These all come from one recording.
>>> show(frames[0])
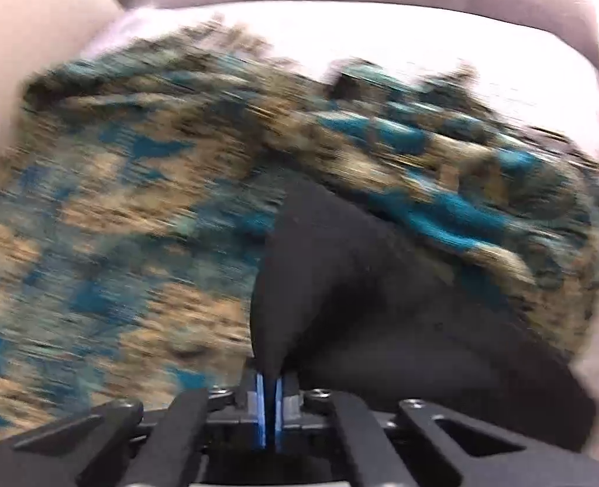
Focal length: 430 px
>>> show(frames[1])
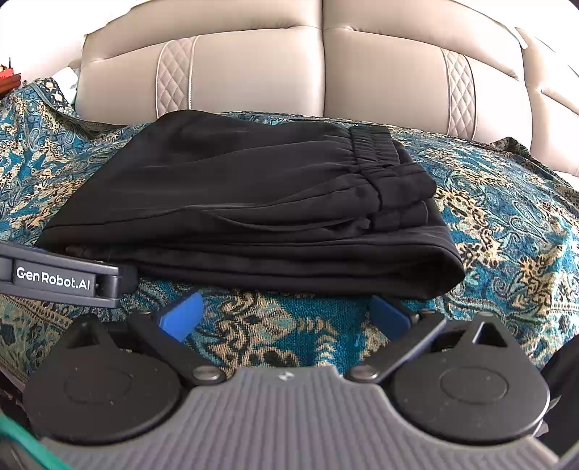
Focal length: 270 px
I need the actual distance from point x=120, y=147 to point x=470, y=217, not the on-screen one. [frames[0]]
About 9.6in.
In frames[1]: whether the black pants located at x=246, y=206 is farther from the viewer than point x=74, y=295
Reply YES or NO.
YES.
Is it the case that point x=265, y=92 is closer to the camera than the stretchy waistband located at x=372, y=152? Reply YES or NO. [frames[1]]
NO.
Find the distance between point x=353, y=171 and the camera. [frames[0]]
About 8.3in.
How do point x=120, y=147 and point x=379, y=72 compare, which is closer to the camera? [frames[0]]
Point x=379, y=72.
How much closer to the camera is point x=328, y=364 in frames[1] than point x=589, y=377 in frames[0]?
14.5in.
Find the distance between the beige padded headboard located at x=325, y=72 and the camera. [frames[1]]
About 20.9in.
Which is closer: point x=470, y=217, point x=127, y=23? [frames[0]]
Point x=470, y=217.
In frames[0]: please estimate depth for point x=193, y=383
About 7.8in.
